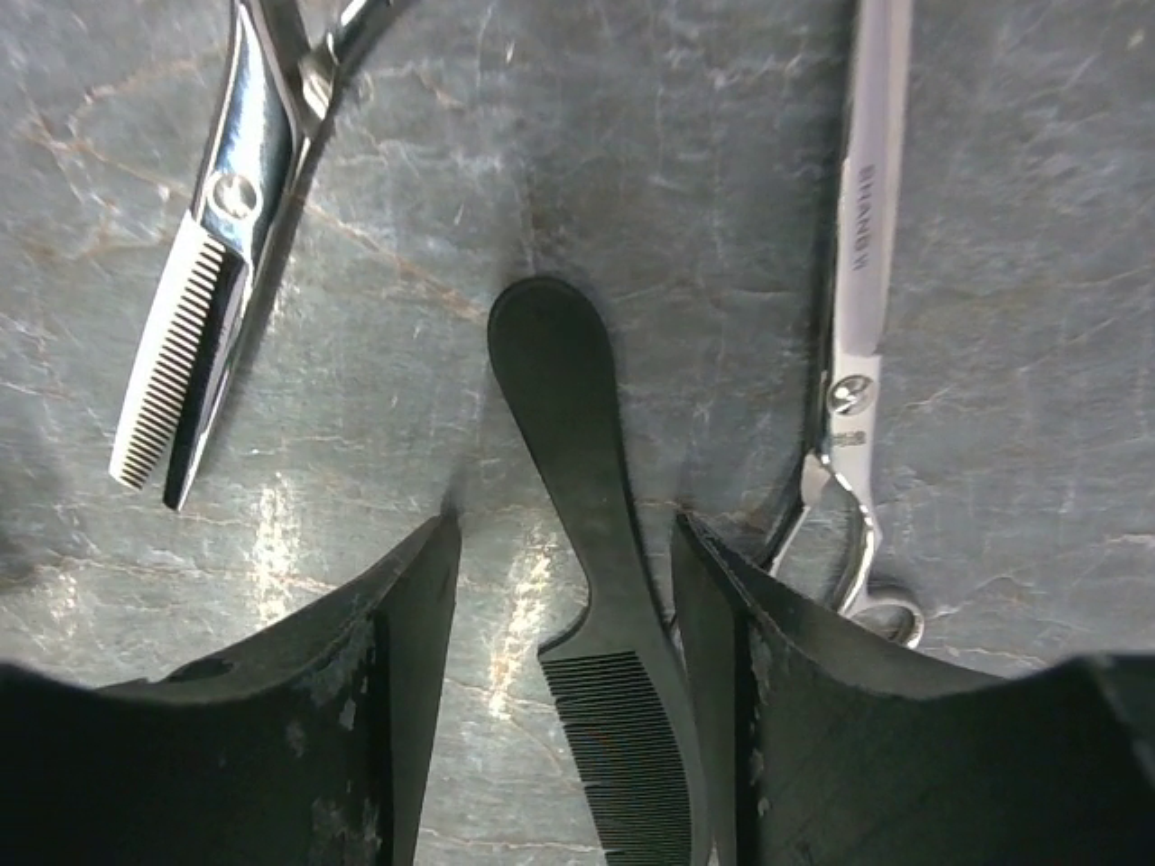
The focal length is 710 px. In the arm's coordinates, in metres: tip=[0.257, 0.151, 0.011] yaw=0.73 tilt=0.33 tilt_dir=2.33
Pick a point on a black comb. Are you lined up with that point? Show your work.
Black comb: pixel (562, 415)
Where the gripper would land: (565, 526)
Error right in the image: about -0.001 m
Error up in the image: about 0.028 m
Image right, in the arm's axes = (cos(yaw), sin(yaw)) = (cos(0.73), sin(0.73)) = (0.745, 0.667)
Image up, in the arm's axes = (-sin(yaw), cos(yaw)) = (-0.667, 0.745)
Move = error right * image right + error up * image up = -0.001 * (0.745, 0.667) + 0.028 * (-0.667, 0.745) = (-0.019, 0.020) m
New position = tip + move = (0.257, 0.151) + (-0.019, 0.020) = (0.238, 0.171) m
Distance to move = sqrt((-0.019)^2 + 0.020^2) = 0.028 m
Lined up (within 0.02 m)? 0.028 >= 0.02, so no
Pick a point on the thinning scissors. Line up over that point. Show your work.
Thinning scissors: pixel (219, 291)
Where the gripper would land: (565, 526)
Error right in the image: about -0.058 m
Error up in the image: about 0.055 m
Image right, in the arm's axes = (cos(yaw), sin(yaw)) = (cos(0.73), sin(0.73)) = (0.745, 0.667)
Image up, in the arm's axes = (-sin(yaw), cos(yaw)) = (-0.667, 0.745)
Move = error right * image right + error up * image up = -0.058 * (0.745, 0.667) + 0.055 * (-0.667, 0.745) = (-0.080, 0.002) m
New position = tip + move = (0.257, 0.151) + (-0.080, 0.002) = (0.177, 0.153) m
Distance to move = sqrt((-0.080)^2 + 0.002^2) = 0.080 m
Lined up before the move (within 0.02 m)? 0.080 >= 0.02, so no
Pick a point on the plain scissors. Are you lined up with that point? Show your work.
Plain scissors: pixel (865, 271)
Where the gripper would land: (565, 526)
Error right in the image: about 0.050 m
Error up in the image: about 0.057 m
Image right, in the arm's axes = (cos(yaw), sin(yaw)) = (cos(0.73), sin(0.73)) = (0.745, 0.667)
Image up, in the arm's axes = (-sin(yaw), cos(yaw)) = (-0.667, 0.745)
Move = error right * image right + error up * image up = 0.050 * (0.745, 0.667) + 0.057 * (-0.667, 0.745) = (-0.001, 0.076) m
New position = tip + move = (0.257, 0.151) + (-0.001, 0.076) = (0.256, 0.227) m
Distance to move = sqrt((-0.001)^2 + 0.076^2) = 0.076 m
Lined up (within 0.02 m)? 0.076 >= 0.02, so no
